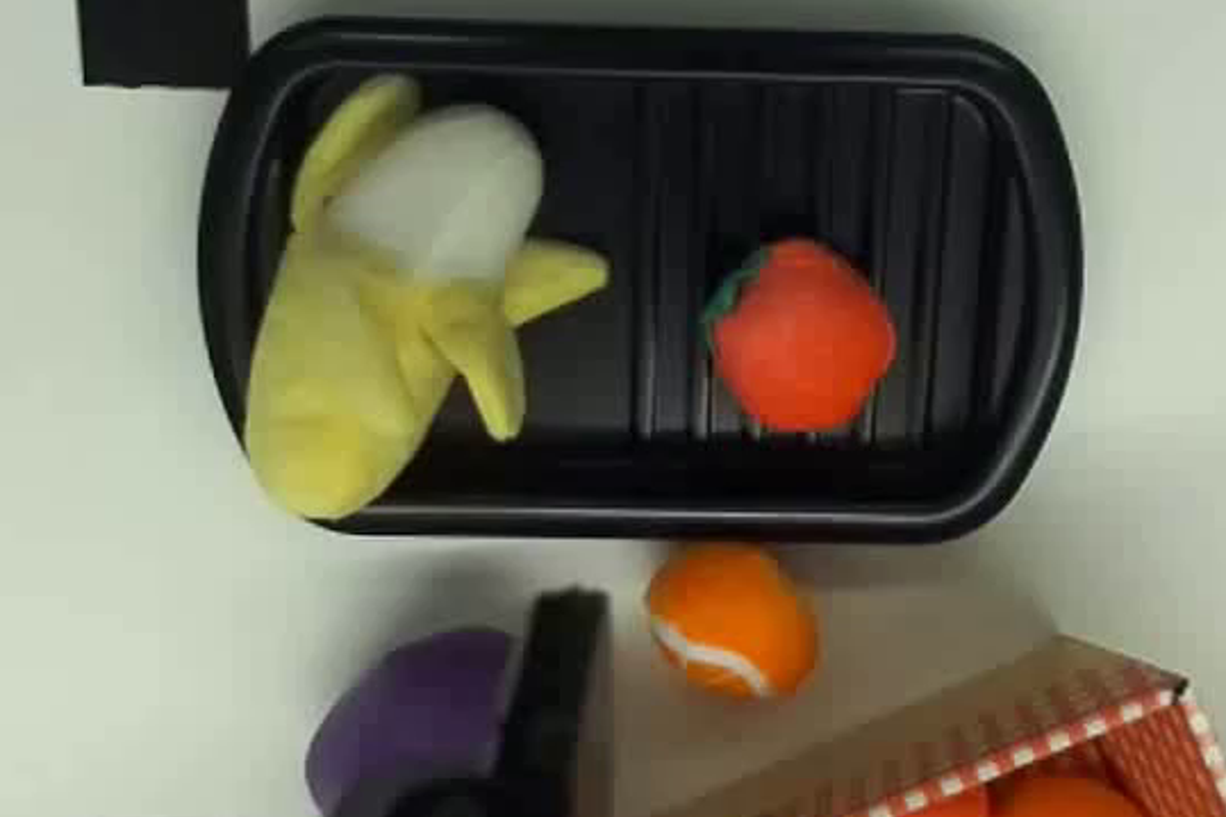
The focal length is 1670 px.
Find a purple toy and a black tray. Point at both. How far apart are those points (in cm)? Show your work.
Purple toy: at (415, 720), depth ≈ 49.4 cm
Black tray: at (738, 139), depth ≈ 49.8 cm
Difference across the image ≈ 19.7 cm
Depth difference = 49.8 - 49.4 = 0.4 cm
Distance = sqrt(difference across the image^2 + depth difference^2) = sqrt(19.7^2 + 0.4^2) = 19.7 cm
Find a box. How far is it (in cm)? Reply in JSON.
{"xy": [1072, 708], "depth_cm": 47.1}
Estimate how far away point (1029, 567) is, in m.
0.546
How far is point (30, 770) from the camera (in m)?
0.560
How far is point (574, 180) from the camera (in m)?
0.502
